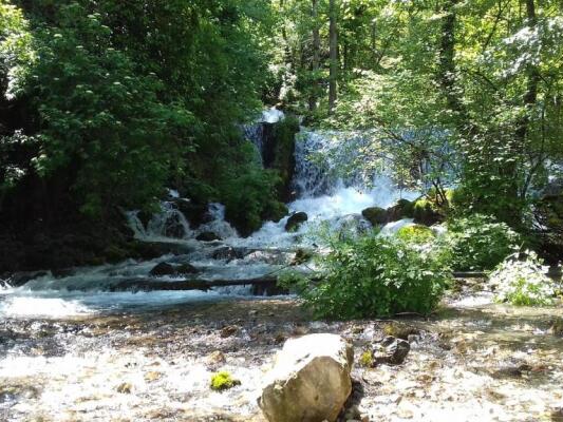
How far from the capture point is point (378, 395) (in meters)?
4.04

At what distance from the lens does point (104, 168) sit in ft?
39.5

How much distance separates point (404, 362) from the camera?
485cm

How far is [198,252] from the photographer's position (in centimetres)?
1465

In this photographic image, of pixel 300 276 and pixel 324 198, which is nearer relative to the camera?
pixel 300 276

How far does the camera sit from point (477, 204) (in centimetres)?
1188

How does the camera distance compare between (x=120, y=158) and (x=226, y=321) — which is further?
(x=120, y=158)

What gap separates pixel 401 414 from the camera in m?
3.68

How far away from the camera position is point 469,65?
1210 centimetres

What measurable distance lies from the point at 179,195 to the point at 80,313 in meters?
13.1

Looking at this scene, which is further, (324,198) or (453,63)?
(324,198)

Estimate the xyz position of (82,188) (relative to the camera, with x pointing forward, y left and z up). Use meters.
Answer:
(12.97, 4.73, 0.54)

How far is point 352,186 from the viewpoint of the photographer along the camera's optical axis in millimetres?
21345

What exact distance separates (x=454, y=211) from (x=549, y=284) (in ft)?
13.9

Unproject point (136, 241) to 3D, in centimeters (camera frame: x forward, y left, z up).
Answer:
(1578, 418, -87)

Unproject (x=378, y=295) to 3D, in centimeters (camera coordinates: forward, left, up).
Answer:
(677, -118, -104)

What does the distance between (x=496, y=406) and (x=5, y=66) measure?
12642 millimetres

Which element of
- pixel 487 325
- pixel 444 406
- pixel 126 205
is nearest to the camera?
pixel 444 406

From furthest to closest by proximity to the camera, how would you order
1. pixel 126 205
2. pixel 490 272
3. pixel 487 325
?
pixel 126 205, pixel 490 272, pixel 487 325

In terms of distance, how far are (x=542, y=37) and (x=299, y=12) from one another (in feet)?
79.8

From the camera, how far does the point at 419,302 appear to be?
22.6 feet

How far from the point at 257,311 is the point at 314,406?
4598 millimetres

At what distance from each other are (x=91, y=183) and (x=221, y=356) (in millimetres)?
8129
